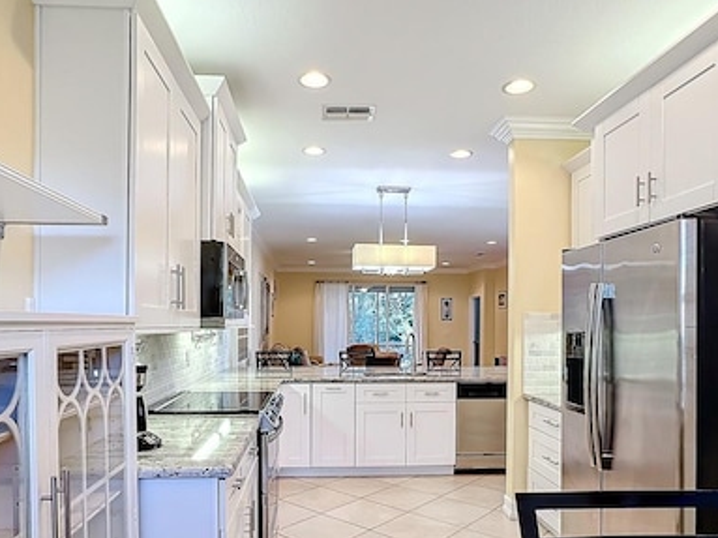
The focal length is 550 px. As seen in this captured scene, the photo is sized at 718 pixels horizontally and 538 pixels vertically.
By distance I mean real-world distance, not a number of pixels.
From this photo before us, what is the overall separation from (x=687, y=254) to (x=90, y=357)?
1915 mm

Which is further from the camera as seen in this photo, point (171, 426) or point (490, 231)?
point (490, 231)

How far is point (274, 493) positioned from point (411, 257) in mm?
3258

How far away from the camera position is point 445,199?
5.95 meters

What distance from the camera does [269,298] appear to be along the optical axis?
10.4 metres

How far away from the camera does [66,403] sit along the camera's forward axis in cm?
117

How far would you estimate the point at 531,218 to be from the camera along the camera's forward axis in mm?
3783

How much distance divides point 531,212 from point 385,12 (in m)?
1.87

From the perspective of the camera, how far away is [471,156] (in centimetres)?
445

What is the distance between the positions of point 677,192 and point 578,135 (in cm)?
163

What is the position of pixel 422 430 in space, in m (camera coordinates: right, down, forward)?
(0.55, 1.41, 4.65)

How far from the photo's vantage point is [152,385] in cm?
294

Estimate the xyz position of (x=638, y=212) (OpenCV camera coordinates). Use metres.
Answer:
(1.24, -0.24, 2.51)

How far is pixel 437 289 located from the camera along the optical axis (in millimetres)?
12824

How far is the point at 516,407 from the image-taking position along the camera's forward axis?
366cm

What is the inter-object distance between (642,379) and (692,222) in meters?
0.61

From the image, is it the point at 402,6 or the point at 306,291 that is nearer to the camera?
the point at 402,6

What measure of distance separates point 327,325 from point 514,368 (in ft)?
29.2

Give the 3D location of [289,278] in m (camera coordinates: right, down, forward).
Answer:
(-1.59, 0.26, 12.57)

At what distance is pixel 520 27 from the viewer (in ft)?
8.34

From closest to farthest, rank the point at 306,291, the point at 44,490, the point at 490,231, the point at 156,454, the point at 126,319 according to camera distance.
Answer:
the point at 44,490 < the point at 126,319 < the point at 156,454 < the point at 490,231 < the point at 306,291

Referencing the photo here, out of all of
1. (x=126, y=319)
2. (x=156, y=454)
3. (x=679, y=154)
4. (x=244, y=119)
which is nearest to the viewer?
(x=126, y=319)

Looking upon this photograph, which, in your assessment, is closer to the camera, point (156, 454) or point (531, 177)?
point (156, 454)
